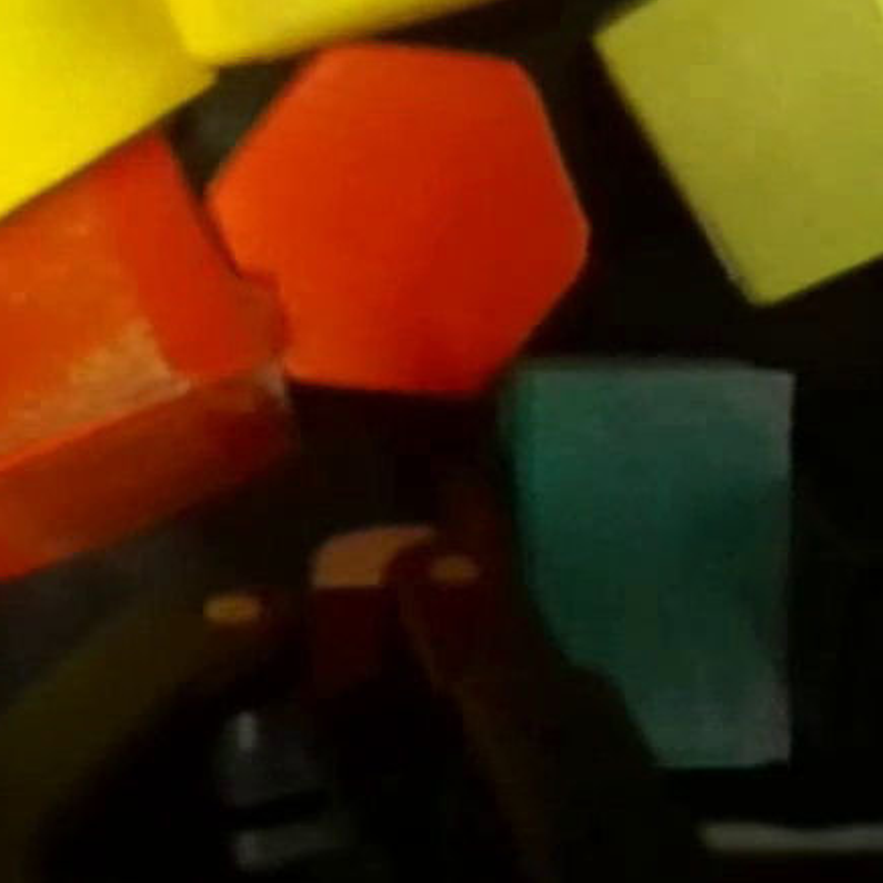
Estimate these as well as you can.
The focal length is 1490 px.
> Suppose the image were accidentally flipped top-to-bottom. On which side of centre would the teal-green block at (660, 506) then be, right or left?
Right
> Imagine a barrier running down the right edge of the frame. Which would be nearer to it sideways, the scuffed red block at (21, 344) or the teal-green block at (660, 506)?
The teal-green block
> Which one, the six-sided red block at (406, 222) or the pale yellow block at (804, 90), is not the leftmost of the two?
The pale yellow block
> Which direction word would guide someone correctly about where the scuffed red block at (21, 344) is relative to the six-sided red block at (406, 222), right or left?
Left
> Would tapping the pale yellow block at (804, 90) from the right move it closer to the middle of the image?
Yes
